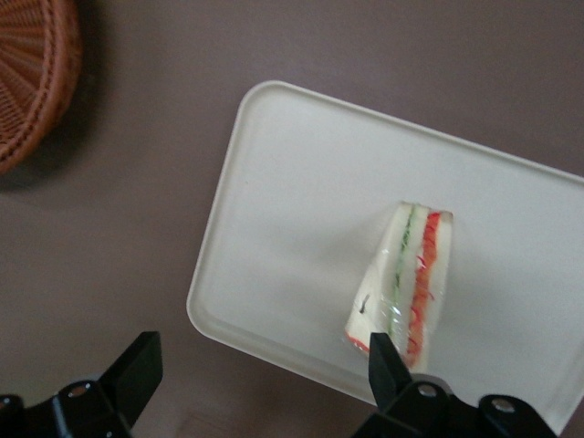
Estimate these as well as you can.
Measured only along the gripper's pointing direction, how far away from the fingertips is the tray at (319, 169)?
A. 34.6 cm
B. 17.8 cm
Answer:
B
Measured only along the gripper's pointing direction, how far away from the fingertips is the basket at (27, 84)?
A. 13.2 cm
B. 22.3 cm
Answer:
B
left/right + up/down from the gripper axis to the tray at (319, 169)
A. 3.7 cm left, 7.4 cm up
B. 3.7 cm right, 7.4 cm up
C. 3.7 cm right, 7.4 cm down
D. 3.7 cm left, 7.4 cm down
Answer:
B
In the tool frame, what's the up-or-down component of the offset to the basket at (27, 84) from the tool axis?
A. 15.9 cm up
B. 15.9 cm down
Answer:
A
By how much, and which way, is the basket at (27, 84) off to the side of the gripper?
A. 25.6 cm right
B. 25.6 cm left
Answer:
B
